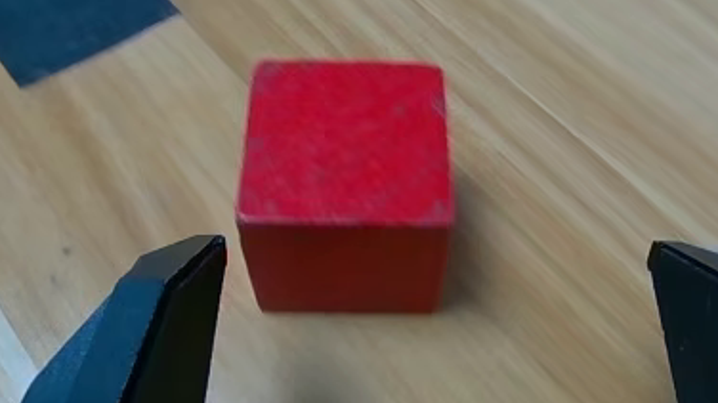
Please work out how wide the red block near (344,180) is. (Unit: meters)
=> Approx. 0.039 meters
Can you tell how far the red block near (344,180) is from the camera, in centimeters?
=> Approx. 13.7 centimeters
